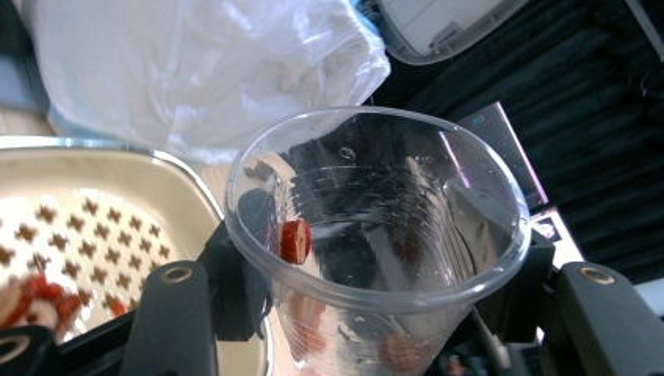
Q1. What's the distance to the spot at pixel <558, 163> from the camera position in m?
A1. Around 2.333 meters.

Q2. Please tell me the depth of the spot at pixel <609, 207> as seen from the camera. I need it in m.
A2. Around 2.237 meters.

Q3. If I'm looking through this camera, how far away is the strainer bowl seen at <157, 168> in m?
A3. Around 0.173 meters.

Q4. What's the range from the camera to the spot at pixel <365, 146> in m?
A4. Around 0.123 meters.

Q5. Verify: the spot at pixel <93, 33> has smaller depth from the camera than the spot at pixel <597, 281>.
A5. No.

